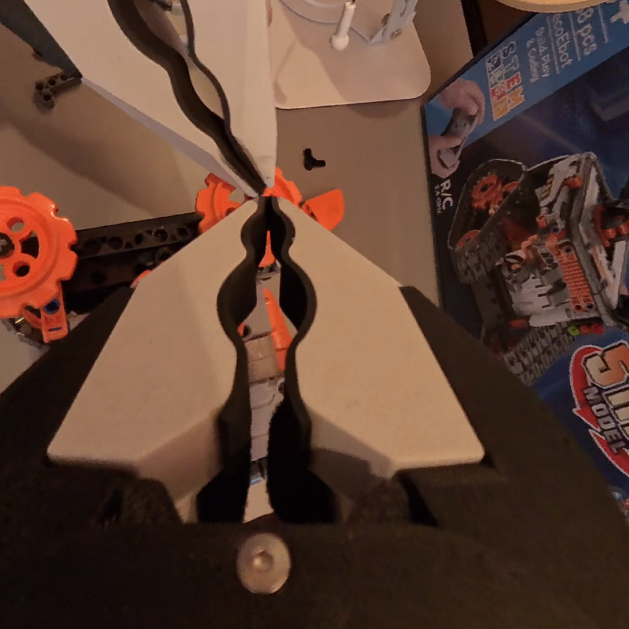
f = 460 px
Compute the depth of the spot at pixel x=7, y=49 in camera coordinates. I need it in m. 0.251 meters
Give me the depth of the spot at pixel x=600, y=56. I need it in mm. 240 millimeters
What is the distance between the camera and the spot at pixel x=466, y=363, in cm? 8.4 centimeters
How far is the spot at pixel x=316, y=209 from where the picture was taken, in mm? 308 millimeters
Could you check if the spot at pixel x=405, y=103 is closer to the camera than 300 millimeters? No
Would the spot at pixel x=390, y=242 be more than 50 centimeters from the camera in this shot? No
